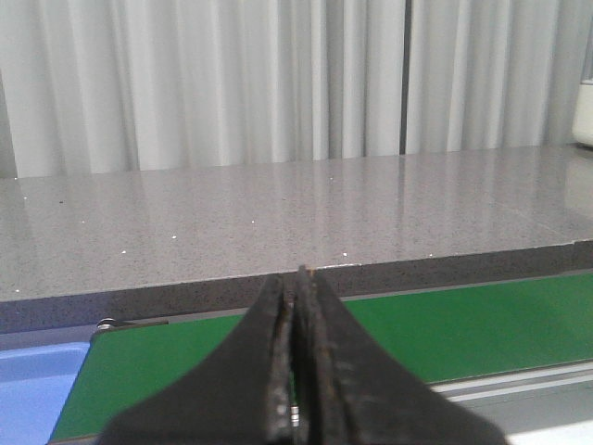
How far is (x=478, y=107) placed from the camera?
125.3 centimetres

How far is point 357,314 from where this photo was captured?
19.68 inches

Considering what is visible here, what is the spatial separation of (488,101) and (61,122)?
3.597 feet

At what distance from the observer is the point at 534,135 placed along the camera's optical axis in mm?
1277

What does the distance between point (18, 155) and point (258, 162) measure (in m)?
0.572

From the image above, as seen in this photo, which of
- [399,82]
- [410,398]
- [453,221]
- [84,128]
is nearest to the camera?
[410,398]

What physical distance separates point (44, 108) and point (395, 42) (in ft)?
2.801

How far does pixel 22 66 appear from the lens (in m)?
1.015

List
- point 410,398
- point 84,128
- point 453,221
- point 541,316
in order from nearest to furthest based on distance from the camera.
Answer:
1. point 410,398
2. point 541,316
3. point 453,221
4. point 84,128

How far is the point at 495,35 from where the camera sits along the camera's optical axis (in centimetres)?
119.2

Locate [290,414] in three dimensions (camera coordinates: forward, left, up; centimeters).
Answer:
(6.7, 0.1, -3.1)

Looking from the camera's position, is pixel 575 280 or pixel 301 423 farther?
pixel 575 280

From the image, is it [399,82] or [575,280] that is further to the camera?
[399,82]

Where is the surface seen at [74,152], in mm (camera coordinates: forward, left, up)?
(1114, 542, 120)

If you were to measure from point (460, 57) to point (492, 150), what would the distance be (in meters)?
0.271

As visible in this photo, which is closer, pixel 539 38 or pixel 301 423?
pixel 301 423

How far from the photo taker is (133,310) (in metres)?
0.539

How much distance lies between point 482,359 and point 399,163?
2.482 feet

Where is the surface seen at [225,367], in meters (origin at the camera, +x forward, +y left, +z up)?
(0.070, 0.011, -0.026)

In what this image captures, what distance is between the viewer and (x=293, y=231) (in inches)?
27.09

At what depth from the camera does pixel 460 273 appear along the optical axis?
1.955 ft

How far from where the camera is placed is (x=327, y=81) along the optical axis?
3.780ft

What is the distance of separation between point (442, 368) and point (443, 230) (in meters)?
0.291
